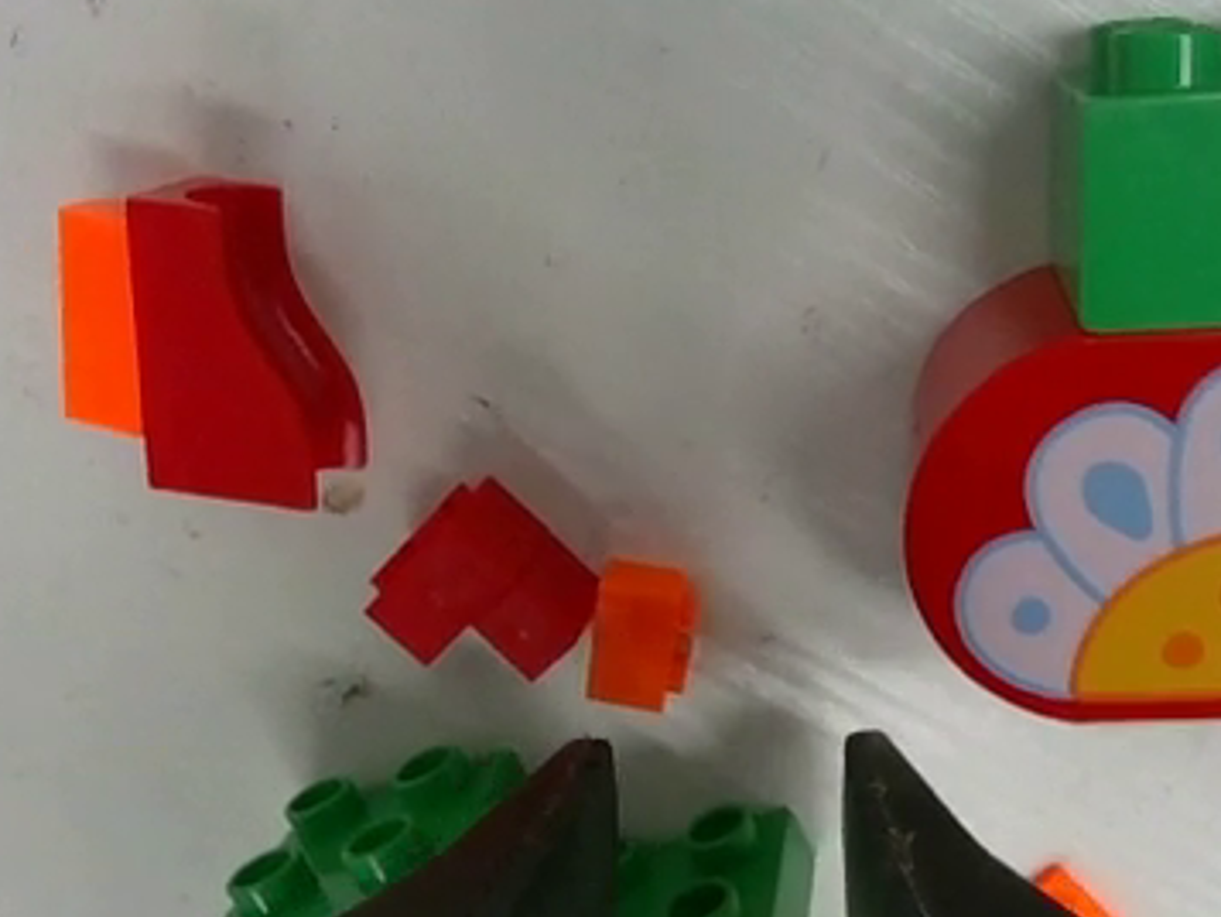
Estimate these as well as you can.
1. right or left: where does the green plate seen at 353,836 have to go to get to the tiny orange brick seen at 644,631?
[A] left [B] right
[B] right
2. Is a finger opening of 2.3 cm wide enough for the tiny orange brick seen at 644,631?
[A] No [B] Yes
[B] Yes
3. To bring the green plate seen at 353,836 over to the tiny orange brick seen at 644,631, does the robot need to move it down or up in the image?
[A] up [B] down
[A] up
